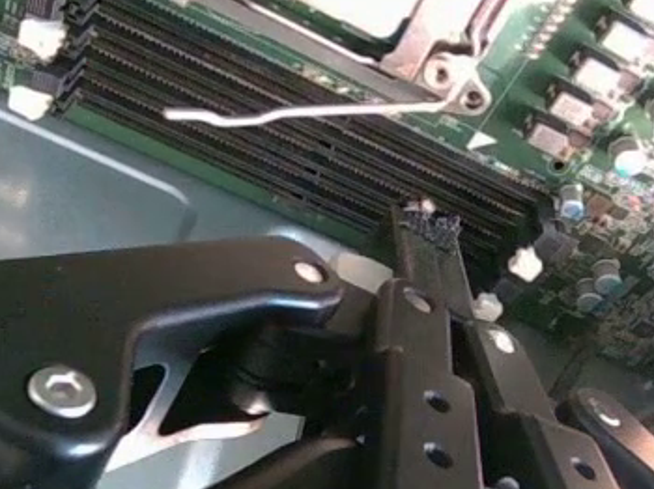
Which is at less depth: the point at column 292, row 2 or the point at column 167, row 435? Answer in a sentence.
Answer: In this photo, of the point at column 292, row 2 and the point at column 167, row 435, the one closer to the camera is the point at column 167, row 435.
Which is nearer to the camera, would you say: the point at column 159, row 101 or the point at column 314, row 430? Answer in a sentence.
Answer: Out of the point at column 159, row 101 and the point at column 314, row 430, closest to the camera is the point at column 314, row 430.
Check: the point at column 109, row 198 nearer than 0.4 m to camera? Answer yes or no.
Answer: yes
Compute the depth of the point at column 279, row 204 in camera coordinates. Answer in a sentence.
Answer: The image puts the point at column 279, row 204 at a depth of 0.231 m.
From the camera, how far is the point at column 64, row 172? Answer in a sentence.
Answer: The range from the camera to the point at column 64, row 172 is 0.213 m.
Could you work out the distance between the point at column 159, row 101 and the point at column 167, row 435? Answer in a sentence.
Answer: The estimated distance from the point at column 167, row 435 to the point at column 159, row 101 is 0.133 m.
